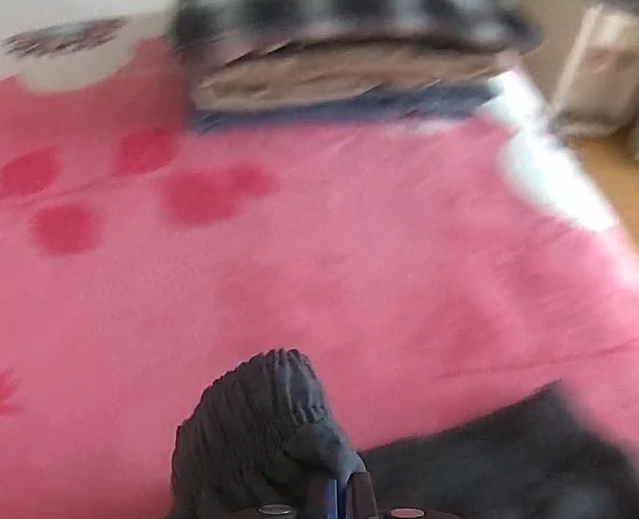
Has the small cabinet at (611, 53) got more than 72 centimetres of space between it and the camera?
yes
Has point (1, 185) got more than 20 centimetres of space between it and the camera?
yes
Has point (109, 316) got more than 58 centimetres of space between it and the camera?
no
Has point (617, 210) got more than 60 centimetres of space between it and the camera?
yes
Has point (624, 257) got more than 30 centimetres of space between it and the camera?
yes
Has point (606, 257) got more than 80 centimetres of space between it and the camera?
no
